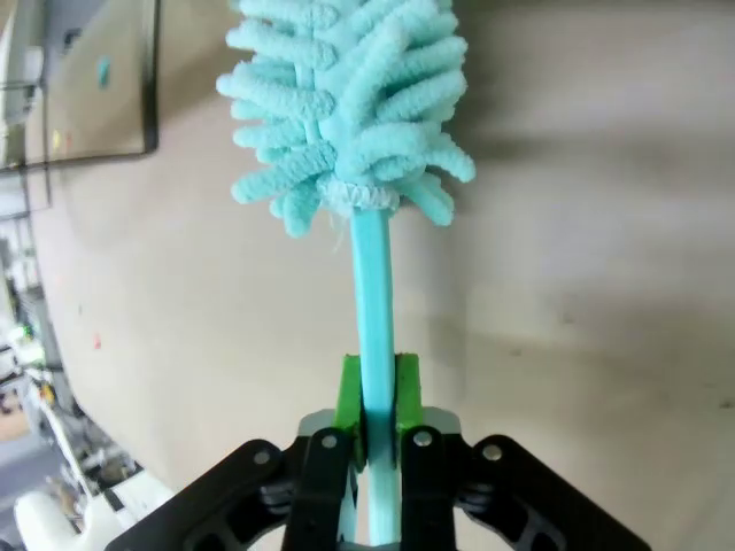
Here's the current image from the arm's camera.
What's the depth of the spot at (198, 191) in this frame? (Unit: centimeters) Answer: 26.0 cm.
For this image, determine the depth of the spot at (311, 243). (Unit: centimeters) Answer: 21.2 cm.
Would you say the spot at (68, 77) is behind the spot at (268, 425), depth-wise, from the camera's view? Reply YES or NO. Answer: YES.
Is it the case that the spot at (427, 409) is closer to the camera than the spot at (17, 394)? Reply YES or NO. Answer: YES.
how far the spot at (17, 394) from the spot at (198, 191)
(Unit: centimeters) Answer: 310.9 cm.
